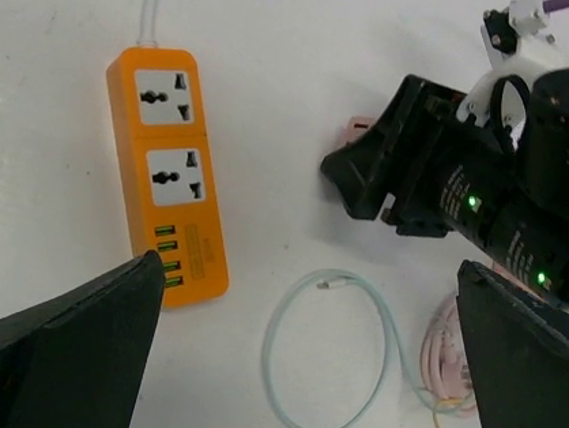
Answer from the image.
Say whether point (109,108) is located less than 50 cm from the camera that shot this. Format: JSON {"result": true}
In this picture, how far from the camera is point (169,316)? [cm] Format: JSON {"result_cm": 35.5}
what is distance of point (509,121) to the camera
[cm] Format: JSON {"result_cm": 32.7}
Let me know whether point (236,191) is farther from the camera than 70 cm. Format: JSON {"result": false}
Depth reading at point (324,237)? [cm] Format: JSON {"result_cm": 42.4}
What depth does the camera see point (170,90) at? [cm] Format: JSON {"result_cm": 33.6}
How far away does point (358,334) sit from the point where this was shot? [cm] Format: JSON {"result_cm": 43.2}
